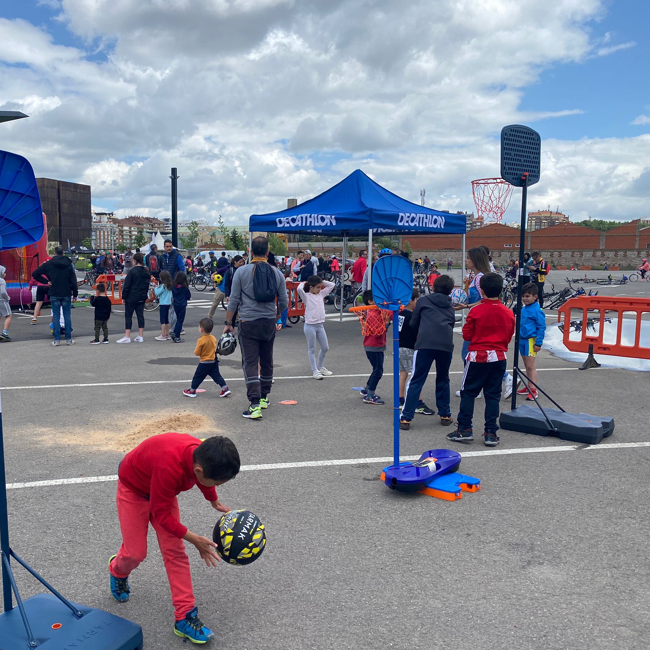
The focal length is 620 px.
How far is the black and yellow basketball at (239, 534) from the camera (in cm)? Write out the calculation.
Endpoints: (239, 509), (239, 565)
Real size ~ 26.1 cm
Size in the image = 565 - 509 = 56 px
Depth = focal length * real size / size in the image = 620 * 26.1 / 56 = 289.0 cm
